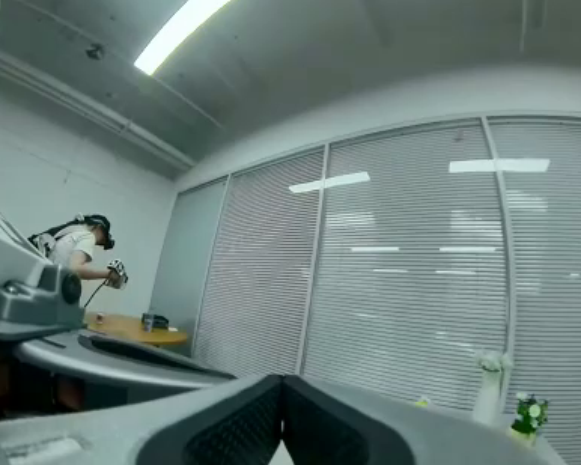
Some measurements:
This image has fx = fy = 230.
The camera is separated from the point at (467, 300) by 95 cm.
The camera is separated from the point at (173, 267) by 248 cm.
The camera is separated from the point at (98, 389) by 6 cm.
